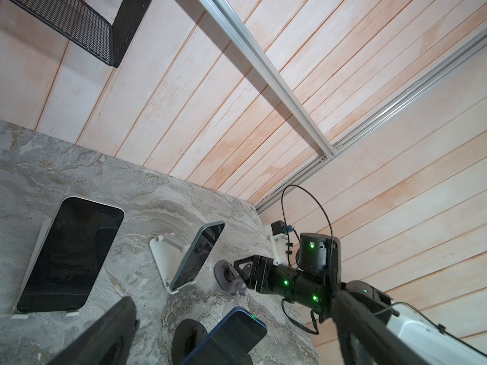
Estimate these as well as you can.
- Does the white stand at pixel <169, 248> lie closer than 93 centimeters to the tips of the claw?
= yes
- Determine whether the blue phone at pixel <240, 330> is within 14 centimeters of the end-effector fingertips.
= no
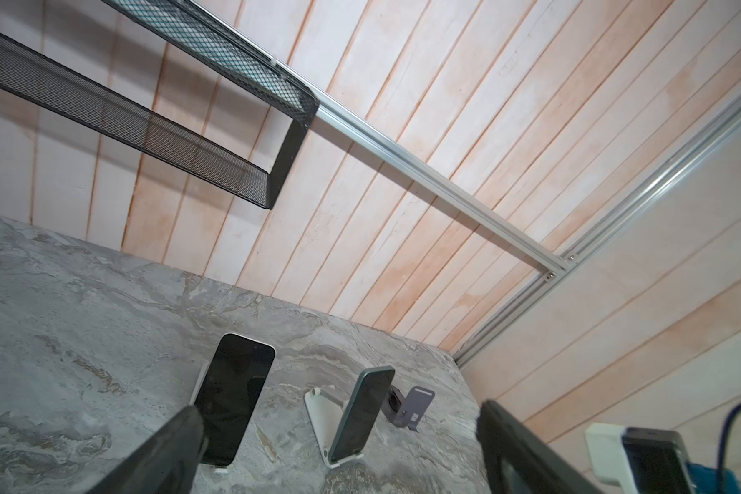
- Does the pale stand at pixel <323, 405> lie closer than 31 centimeters to the tips of the claw?
= no
